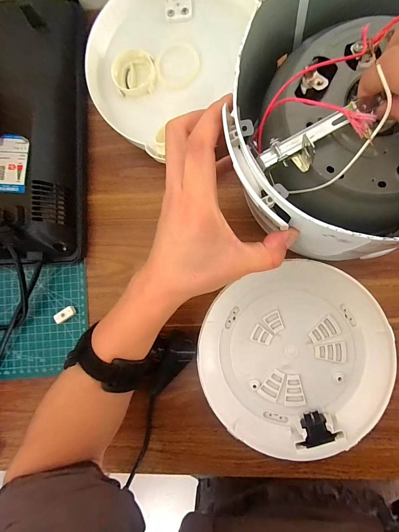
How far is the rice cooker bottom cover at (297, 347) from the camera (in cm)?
31.0
